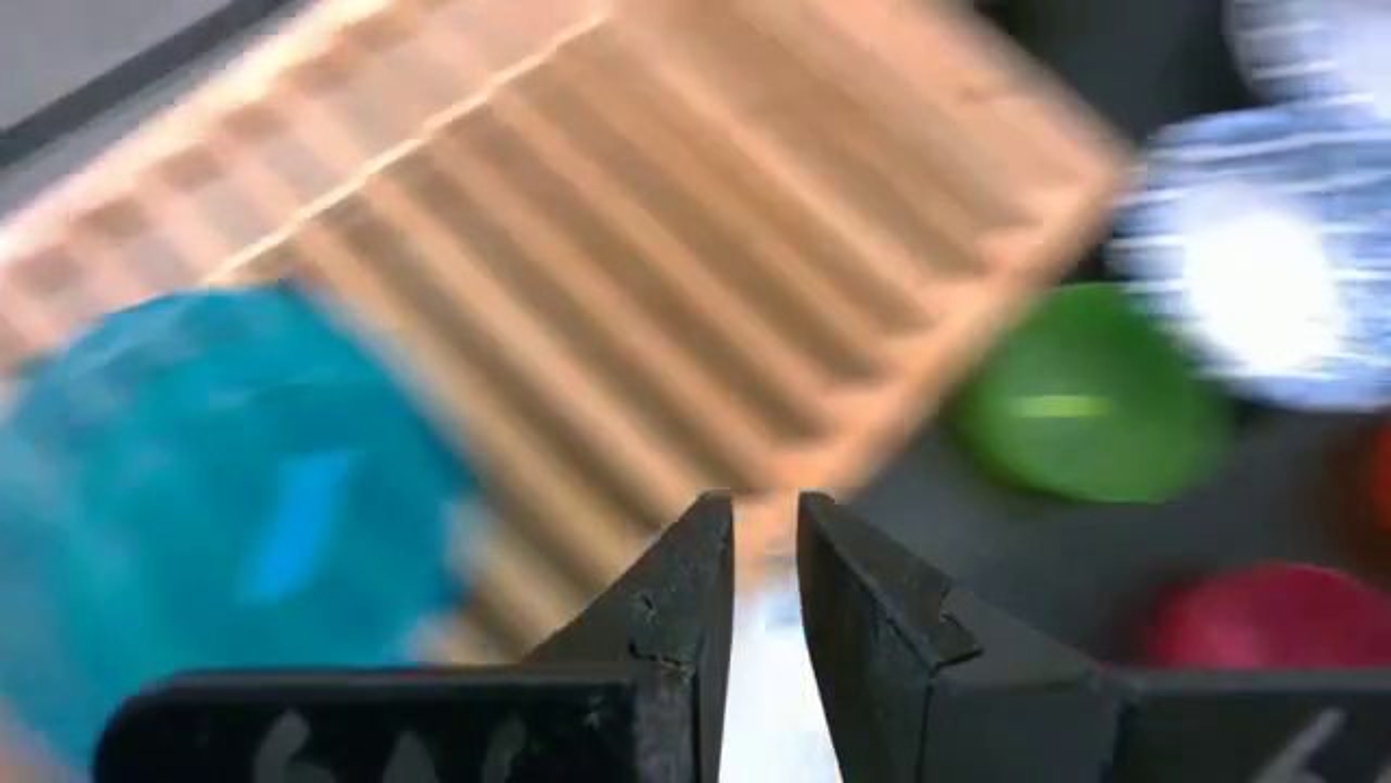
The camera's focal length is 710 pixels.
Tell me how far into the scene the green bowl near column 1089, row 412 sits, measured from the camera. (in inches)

Approximately 16.0in

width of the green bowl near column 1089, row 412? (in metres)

Approximately 0.126m

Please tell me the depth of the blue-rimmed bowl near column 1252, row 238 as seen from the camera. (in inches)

Approximately 17.7in

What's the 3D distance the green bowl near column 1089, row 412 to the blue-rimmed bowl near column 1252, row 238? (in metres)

Approximately 0.177m

